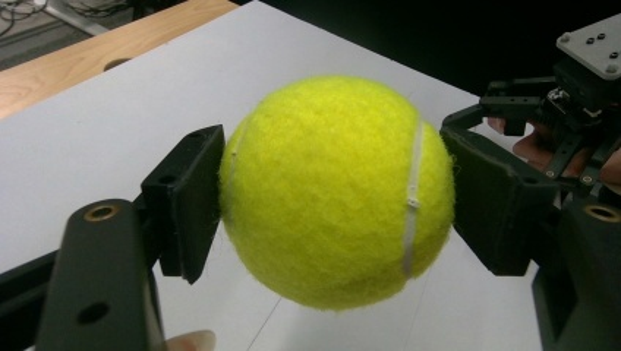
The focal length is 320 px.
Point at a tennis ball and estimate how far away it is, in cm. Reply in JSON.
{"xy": [337, 192], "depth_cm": 6.0}
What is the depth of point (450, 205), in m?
0.073
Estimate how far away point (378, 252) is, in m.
0.063
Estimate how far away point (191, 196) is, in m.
0.073
